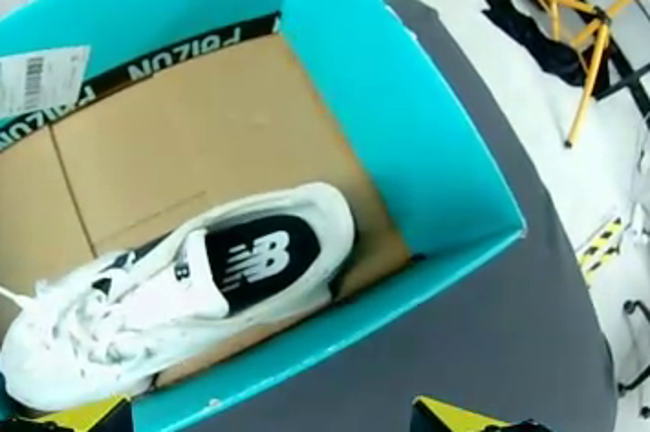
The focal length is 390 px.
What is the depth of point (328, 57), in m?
0.300
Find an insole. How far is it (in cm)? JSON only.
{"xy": [260, 257], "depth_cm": 25.9}
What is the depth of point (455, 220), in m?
0.255
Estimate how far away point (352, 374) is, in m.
0.329
